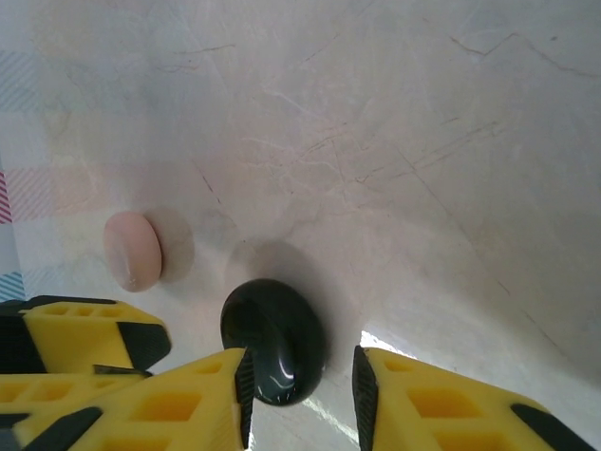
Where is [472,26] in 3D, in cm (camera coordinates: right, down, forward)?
(4.1, -4.7, 8.8)

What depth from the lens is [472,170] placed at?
94 millimetres

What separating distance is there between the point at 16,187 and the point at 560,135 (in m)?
0.586

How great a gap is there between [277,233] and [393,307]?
0.177 ft

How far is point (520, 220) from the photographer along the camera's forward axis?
0.088 m

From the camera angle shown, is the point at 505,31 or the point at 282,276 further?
the point at 282,276

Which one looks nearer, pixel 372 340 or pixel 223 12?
pixel 372 340

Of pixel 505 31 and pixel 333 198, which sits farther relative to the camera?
pixel 333 198

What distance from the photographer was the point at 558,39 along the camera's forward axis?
7.8 centimetres

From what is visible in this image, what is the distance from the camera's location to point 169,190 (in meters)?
0.202

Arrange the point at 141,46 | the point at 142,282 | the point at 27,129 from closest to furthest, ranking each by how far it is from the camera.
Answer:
the point at 141,46
the point at 142,282
the point at 27,129

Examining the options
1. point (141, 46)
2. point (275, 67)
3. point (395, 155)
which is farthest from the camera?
point (141, 46)

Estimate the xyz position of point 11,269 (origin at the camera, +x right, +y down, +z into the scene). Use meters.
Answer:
(-0.488, 0.074, 0.619)

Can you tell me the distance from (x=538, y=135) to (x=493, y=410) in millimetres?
59

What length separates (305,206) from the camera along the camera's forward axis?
5.33 inches

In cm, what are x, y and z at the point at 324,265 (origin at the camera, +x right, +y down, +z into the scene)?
(0.8, 1.4, 13.4)

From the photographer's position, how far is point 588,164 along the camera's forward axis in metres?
0.078

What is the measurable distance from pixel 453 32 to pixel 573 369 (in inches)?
3.34

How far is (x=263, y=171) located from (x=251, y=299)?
50 mm

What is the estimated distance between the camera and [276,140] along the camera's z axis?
0.139 m

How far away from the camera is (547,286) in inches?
3.42

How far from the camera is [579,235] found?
0.266 ft

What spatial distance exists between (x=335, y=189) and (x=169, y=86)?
0.112m
